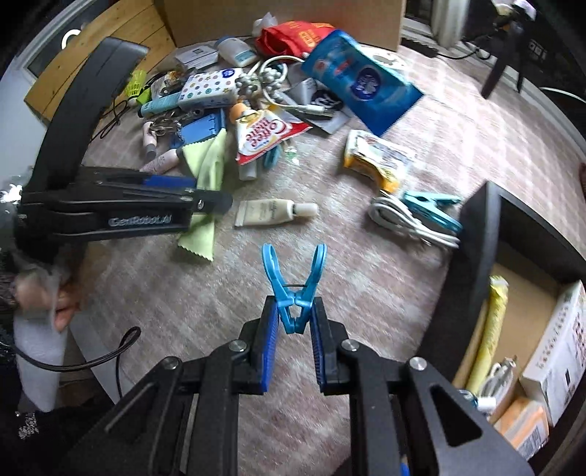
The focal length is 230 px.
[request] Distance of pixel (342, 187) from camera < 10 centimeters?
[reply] no
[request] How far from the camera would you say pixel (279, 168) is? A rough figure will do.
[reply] Somewhere near 19 centimeters.
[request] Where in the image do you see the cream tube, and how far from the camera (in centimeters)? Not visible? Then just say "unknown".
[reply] (273, 212), 18 centimeters
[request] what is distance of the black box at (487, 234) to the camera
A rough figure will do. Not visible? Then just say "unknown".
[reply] Estimated at 10 centimeters.
